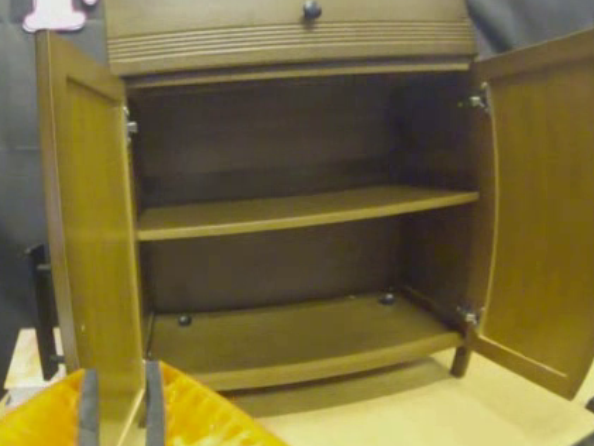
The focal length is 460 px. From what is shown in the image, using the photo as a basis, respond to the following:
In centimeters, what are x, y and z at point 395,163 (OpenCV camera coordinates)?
(24.0, -14.7, 105.5)

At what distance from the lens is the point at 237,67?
0.592m

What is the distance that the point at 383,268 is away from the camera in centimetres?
111.6

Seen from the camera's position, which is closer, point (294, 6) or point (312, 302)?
point (294, 6)

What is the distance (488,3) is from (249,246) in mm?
1454

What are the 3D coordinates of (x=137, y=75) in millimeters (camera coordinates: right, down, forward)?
(-212, -230, 558)

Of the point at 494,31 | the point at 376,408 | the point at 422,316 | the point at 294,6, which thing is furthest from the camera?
the point at 494,31

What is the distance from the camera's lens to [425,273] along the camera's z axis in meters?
0.970

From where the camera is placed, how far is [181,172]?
92.9cm

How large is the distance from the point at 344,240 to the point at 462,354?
1.392ft

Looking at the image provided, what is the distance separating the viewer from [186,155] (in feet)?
3.036

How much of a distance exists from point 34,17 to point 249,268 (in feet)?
3.316

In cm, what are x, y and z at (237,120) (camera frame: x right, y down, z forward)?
(-12.3, -24.8, 94.4)

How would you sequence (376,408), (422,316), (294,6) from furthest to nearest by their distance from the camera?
1. (422,316)
2. (376,408)
3. (294,6)

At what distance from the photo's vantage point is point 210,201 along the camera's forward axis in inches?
37.94

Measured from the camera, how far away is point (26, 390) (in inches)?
23.74

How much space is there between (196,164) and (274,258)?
301 millimetres

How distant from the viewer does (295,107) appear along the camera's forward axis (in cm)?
97.6

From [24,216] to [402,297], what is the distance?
99.9 cm

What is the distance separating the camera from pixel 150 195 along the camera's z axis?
91.7 cm

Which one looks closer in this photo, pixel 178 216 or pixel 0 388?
pixel 178 216

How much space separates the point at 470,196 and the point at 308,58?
36.9 centimetres

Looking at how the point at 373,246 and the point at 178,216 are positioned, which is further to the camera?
the point at 373,246
